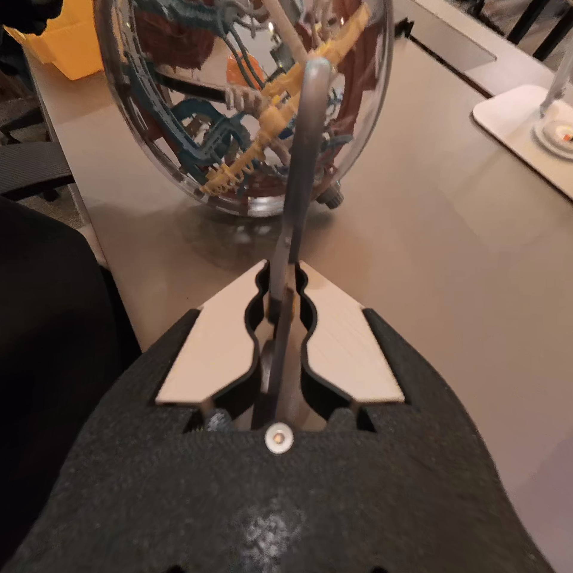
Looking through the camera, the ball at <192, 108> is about 5.5 inches away.
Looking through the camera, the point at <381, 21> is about 4.8 inches away.
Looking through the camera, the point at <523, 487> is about 7.4 inches away.
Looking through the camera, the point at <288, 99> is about 4.7 inches away.
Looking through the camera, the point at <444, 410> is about 2.4 inches away.
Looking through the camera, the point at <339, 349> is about 3.1 inches away.
